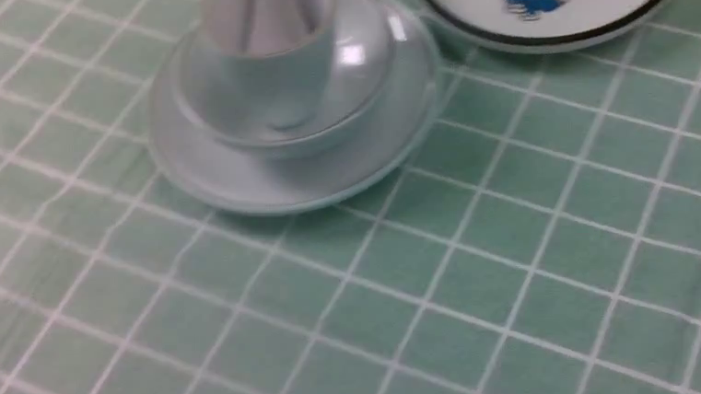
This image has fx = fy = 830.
**Question:** Could you estimate how far the point at column 667, row 22 is from the camera (inches)?
**Answer:** 21.2 inches

**Question:** In this image, is the point at column 502, row 196 over 10 inches away from the camera?
**Answer:** Yes

**Question:** Report the depth value at the point at column 66, row 322. I need it in inches.
**Answer:** 19.3 inches

**Question:** depth from camera for the point at column 445, row 62
I need it in inches.
**Answer:** 21.7 inches

**Question:** What depth would a depth sensor at the camera report for the point at column 156, row 332 (inches)?
**Answer:** 18.8 inches

**Question:** How far from the camera would you say the point at column 74, row 307 is (inches)?
**Answer:** 19.5 inches

**Question:** How far does the camera sit from the point at column 146, row 161 (inches)?
**Answer:** 21.4 inches

